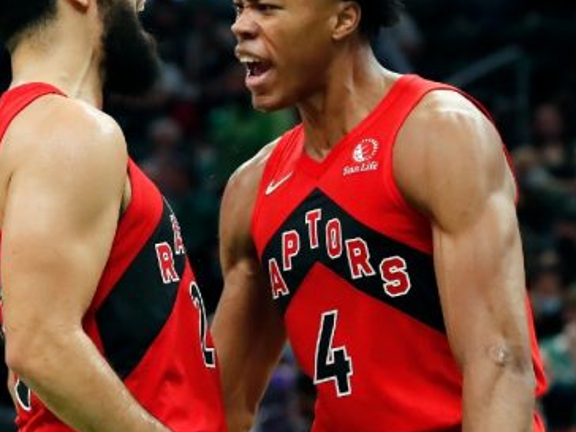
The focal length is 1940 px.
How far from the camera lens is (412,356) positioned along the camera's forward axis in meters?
4.44

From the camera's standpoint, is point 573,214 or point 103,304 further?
point 573,214

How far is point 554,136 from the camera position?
46.0 ft

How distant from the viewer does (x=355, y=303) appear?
4.48 meters

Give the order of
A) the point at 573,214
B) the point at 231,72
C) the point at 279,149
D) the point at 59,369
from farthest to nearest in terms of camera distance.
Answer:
the point at 231,72 → the point at 573,214 → the point at 279,149 → the point at 59,369

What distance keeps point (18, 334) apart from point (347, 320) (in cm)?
89

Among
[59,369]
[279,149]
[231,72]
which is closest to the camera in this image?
[59,369]

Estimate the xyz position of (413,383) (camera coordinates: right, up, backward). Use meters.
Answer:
(0.29, -0.38, -4.44)

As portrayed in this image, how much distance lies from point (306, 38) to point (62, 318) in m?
1.04

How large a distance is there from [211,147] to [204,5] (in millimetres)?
2841

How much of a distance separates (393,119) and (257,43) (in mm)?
375

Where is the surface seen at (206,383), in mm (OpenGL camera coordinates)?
(-180, -371, -4286)

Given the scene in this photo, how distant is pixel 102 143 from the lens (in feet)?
13.1

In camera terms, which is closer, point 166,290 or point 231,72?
point 166,290

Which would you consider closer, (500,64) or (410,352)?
(410,352)

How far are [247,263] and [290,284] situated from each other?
33 cm

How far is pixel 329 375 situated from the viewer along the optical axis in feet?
14.9

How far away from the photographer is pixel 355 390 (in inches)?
177

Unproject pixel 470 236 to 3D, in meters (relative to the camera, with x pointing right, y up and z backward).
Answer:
(0.39, -0.04, -4.21)

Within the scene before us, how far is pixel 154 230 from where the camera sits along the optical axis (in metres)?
4.20

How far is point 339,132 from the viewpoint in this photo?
4639 millimetres

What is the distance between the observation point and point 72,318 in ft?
12.9

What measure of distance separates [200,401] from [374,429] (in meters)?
0.48
